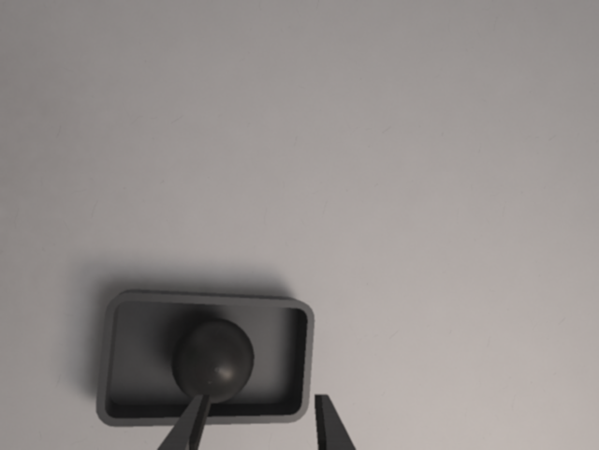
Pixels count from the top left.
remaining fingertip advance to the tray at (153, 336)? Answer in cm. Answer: The tray at (153, 336): 22.1 cm.
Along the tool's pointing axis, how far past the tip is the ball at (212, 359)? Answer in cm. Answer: It's 16.9 cm.
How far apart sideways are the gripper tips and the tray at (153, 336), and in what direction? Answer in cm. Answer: Should be 10.9 cm to the left.
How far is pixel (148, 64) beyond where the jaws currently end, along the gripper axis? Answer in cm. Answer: 29.2 cm.
